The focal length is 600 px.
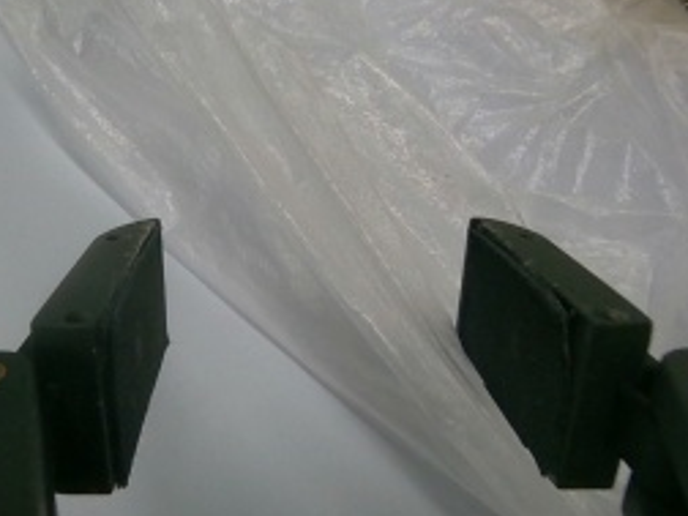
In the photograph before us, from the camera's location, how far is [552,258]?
0.298ft

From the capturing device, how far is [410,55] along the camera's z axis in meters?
0.185

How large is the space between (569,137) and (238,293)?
9.8 centimetres

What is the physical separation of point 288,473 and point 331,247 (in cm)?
5.7

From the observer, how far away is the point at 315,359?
0.146m

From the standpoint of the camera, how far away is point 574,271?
3.44 inches

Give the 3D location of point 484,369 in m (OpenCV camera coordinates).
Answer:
(0.022, 0.018, 0.099)

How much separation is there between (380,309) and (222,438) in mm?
49

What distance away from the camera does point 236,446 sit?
13.9 centimetres

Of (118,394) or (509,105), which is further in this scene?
(509,105)

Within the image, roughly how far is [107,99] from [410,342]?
129mm

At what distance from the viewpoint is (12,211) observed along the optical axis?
0.176m

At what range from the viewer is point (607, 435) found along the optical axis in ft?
0.259

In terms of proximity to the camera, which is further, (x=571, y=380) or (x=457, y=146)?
(x=457, y=146)

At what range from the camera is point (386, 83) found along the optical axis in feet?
0.592

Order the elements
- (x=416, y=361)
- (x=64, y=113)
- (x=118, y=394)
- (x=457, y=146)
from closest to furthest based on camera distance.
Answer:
(x=118, y=394) → (x=416, y=361) → (x=457, y=146) → (x=64, y=113)

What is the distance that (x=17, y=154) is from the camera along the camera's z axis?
18.6 cm

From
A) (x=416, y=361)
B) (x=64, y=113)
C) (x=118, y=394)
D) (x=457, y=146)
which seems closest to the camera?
(x=118, y=394)

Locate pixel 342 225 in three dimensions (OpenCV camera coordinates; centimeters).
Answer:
(-0.1, -0.9, 16.0)

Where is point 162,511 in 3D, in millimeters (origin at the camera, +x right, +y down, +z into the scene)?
(-42, 58, 134)

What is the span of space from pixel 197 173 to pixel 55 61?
0.265 ft

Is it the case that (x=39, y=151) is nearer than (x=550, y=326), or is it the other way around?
(x=550, y=326)

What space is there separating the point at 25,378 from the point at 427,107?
0.455ft
